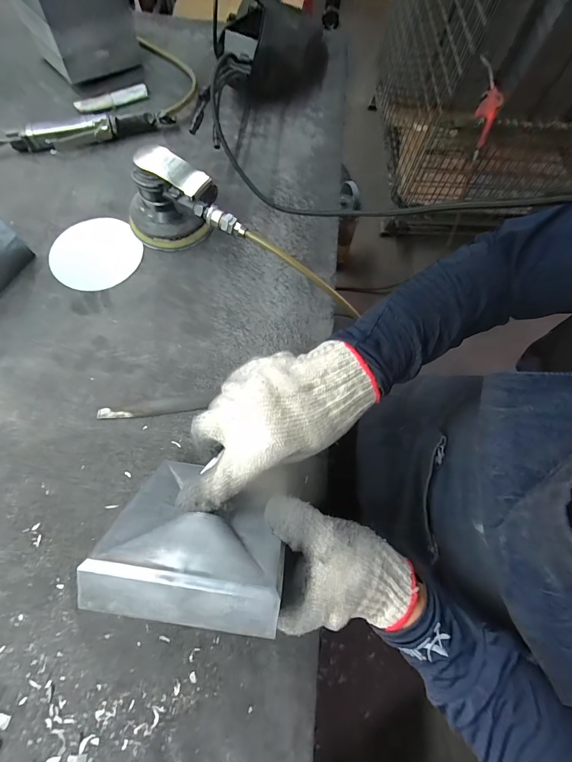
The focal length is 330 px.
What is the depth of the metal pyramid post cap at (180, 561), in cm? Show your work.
Edge pixels: (77, 567), (283, 567)
Actual span ≈ 16.4 cm
Apparent span = 283 − 77 = 206 px
Distance from the camera = focal length × actual span ÷ apparent span = 330 × 16.4 ÷ 206 = 26.3 cm
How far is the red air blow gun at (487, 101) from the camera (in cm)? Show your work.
Edge pixels: (483, 55), (473, 160)
Actual span ≈ 31.7 cm
Apparent span = √((483 − 473)² + (160 − 55)²) = 105 px
Distance from the camera = focal length × actual span ÷ apparent span = 330 × 31.7 ÷ 105 = 99.6 cm
